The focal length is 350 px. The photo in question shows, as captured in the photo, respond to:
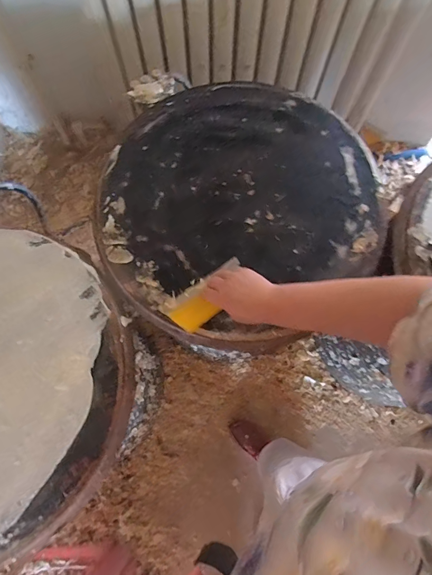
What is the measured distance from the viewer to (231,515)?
3.772 feet

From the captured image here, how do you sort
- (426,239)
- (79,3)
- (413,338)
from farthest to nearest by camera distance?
1. (79,3)
2. (426,239)
3. (413,338)

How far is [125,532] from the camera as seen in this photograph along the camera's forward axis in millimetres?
1137

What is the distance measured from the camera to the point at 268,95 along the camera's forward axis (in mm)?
774

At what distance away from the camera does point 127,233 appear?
2.241 ft

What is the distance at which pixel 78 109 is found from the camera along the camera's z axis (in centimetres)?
135.1

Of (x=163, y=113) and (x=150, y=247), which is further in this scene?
(x=163, y=113)

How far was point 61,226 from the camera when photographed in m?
1.452

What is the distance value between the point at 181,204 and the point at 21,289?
340mm

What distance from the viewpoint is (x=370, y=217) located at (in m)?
0.694

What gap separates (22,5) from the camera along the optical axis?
1.010m

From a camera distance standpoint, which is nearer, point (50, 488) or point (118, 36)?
point (50, 488)

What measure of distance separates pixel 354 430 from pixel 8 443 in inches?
42.34

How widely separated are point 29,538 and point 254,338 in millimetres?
479

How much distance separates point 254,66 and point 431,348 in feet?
3.784

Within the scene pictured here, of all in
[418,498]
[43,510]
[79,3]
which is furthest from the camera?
[79,3]

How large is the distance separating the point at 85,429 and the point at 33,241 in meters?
0.368

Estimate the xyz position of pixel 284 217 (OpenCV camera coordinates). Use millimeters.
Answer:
(134, -138, 684)

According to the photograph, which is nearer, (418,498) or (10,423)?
(418,498)

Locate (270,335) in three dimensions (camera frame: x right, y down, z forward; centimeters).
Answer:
(9.8, 8.7, 62.9)

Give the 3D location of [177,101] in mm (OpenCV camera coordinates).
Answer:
(-87, -417, 780)

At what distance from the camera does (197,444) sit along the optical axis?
1.228 meters

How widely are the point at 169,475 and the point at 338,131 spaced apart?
3.808 ft
